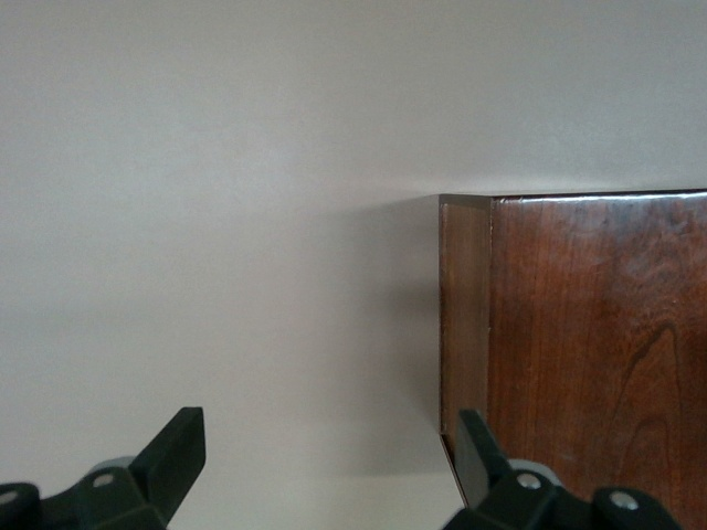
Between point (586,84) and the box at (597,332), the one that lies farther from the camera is point (586,84).
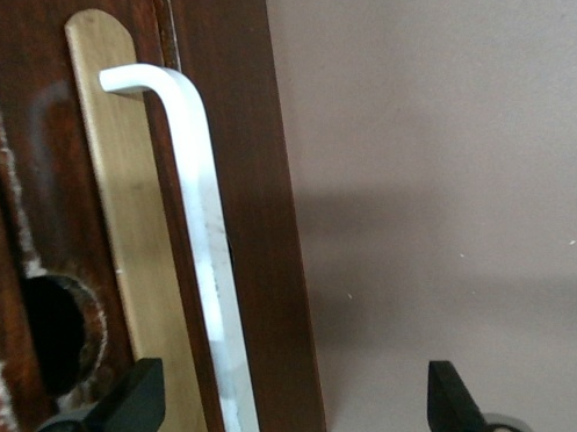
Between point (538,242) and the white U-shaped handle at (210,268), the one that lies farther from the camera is point (538,242).
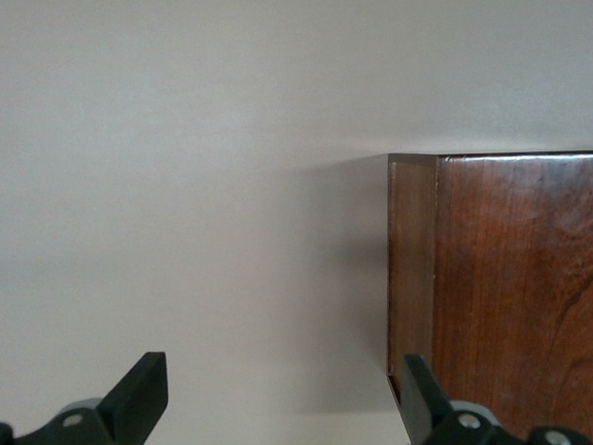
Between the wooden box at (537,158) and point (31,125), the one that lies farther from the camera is point (31,125).
